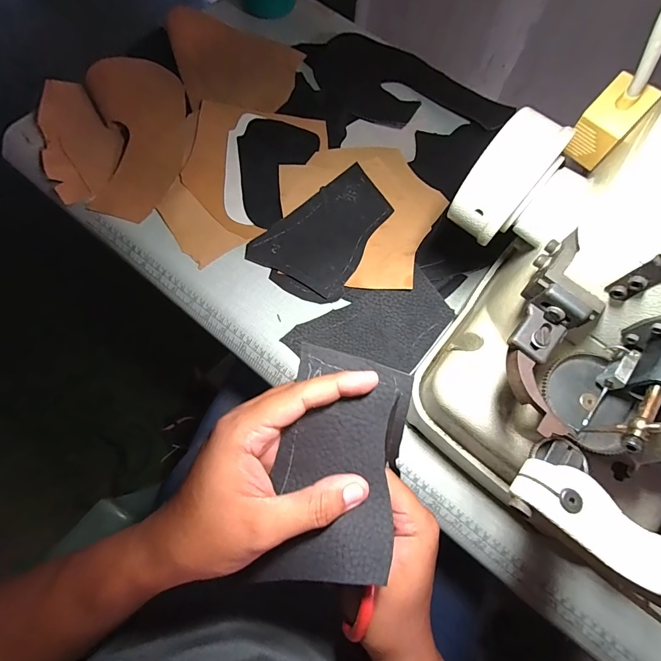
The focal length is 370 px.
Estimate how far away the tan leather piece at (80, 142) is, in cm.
45.4
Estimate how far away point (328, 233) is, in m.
0.417
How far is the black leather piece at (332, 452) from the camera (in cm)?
24.2
